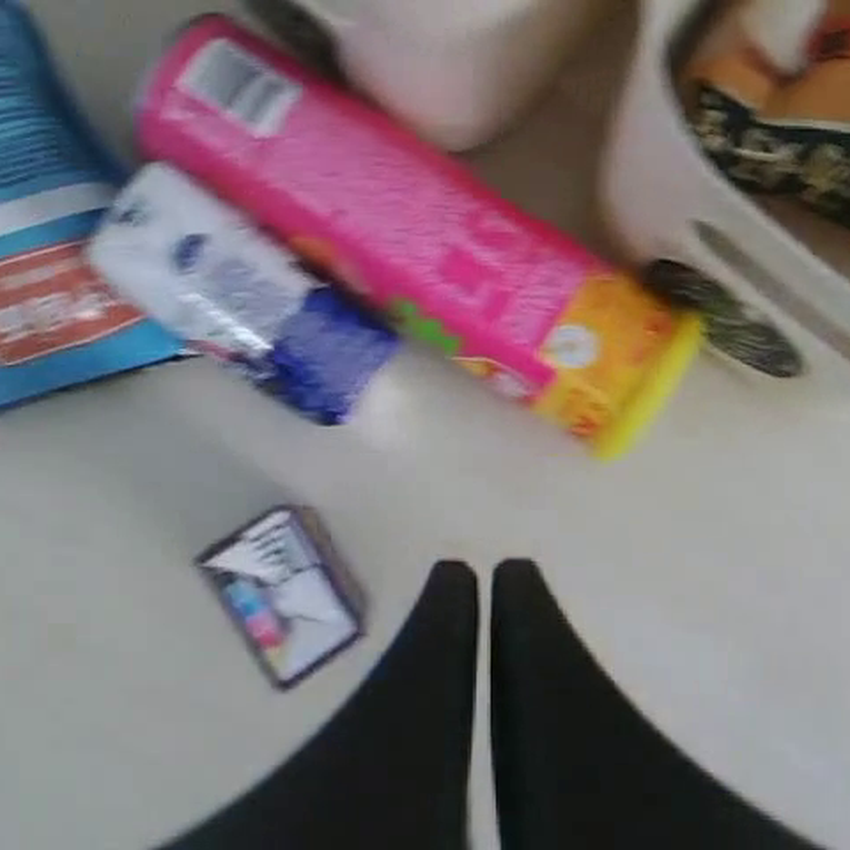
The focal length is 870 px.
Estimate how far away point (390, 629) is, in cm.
35.2
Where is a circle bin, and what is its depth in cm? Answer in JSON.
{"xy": [652, 186], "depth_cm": 28.4}
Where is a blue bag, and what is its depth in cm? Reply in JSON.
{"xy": [15, 213], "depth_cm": 30.9}
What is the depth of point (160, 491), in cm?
35.2
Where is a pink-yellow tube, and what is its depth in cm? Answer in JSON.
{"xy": [415, 232], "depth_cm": 31.0}
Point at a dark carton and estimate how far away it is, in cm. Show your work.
Pixel: (284, 594)
Endpoints: (244, 524), (331, 658)
Span in the image = sqrt((331 - 244)^2 + (658 - 524)^2) = 160 px
True span ≈ 4.8 cm
Distance = focal length * true span / span in the image = 870 * 4.8 / 160 = 26.1 cm
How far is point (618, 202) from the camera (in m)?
0.333
